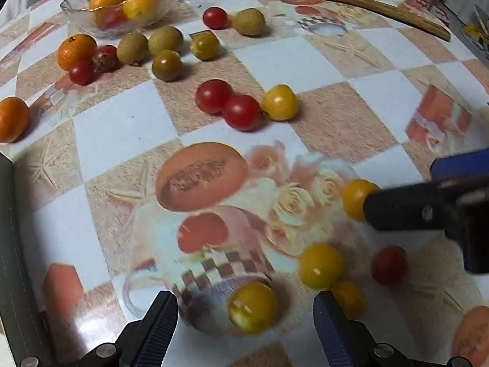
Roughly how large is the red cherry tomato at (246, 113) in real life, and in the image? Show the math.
Real span ≈ 2.2 cm
Opposite edges: (222, 113), (261, 113)
Span in pixels = 261 - 222 = 39 px
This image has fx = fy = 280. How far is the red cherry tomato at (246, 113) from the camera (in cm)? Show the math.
Distance = focal length · real span / span in pixels = 280 · 2.2 / 39 = 15.8 cm
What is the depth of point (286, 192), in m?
0.150
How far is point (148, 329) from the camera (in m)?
0.086
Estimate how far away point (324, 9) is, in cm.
21.7
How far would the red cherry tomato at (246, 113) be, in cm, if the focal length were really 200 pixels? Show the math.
Distance = focal length · real span / span in pixels = 200 · 2.2 / 39 = 11.3 cm
